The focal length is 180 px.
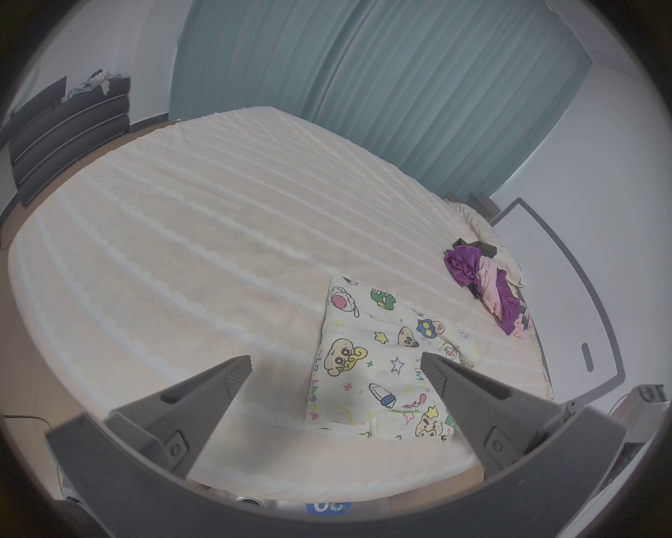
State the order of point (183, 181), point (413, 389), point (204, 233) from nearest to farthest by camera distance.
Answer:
point (413, 389) → point (204, 233) → point (183, 181)

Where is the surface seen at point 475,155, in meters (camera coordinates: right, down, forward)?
(1.206, -0.980, 1.157)

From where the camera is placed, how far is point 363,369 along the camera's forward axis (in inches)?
7.57

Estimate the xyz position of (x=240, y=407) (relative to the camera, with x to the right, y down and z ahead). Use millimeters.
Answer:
(-98, 144, 148)

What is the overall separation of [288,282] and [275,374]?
0.13 metres

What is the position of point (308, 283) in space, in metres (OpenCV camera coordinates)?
(-0.041, 0.023, 0.284)

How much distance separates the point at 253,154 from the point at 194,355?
0.52m

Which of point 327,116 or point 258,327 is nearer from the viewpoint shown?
point 258,327

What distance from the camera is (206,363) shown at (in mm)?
159

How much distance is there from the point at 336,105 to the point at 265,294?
1521 millimetres

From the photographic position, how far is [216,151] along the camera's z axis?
0.39m

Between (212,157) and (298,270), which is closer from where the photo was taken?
(298,270)

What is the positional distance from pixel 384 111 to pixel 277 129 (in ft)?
3.06

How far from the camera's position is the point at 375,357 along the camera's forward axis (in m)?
0.20

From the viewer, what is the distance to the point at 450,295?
0.46 m

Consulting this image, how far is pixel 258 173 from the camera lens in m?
0.40

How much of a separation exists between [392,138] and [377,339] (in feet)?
5.09

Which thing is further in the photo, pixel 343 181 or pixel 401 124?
pixel 401 124

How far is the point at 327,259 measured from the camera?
0.33m

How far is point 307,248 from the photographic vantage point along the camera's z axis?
0.33m

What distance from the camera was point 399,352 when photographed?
0.22m

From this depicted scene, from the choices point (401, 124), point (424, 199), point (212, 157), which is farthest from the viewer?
point (401, 124)

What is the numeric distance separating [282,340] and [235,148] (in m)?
0.55
